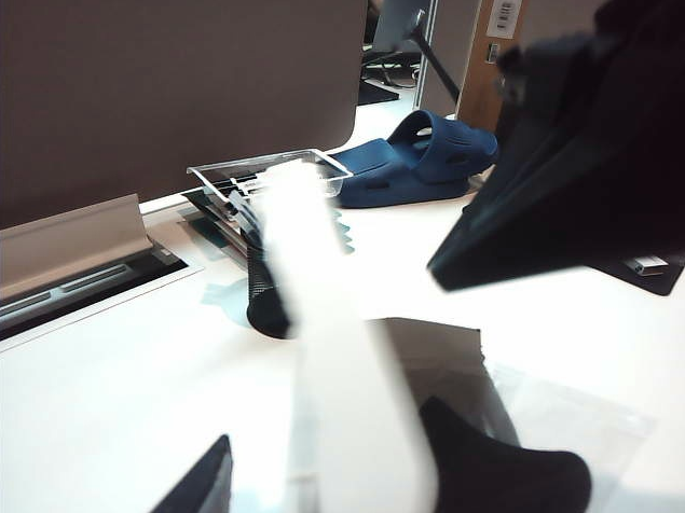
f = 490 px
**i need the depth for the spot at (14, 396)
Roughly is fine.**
Approximately 39 cm

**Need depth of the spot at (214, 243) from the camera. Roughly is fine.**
Approximately 60 cm

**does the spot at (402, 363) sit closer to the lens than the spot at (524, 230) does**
Nope

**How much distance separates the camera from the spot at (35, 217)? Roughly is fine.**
Approximately 54 cm

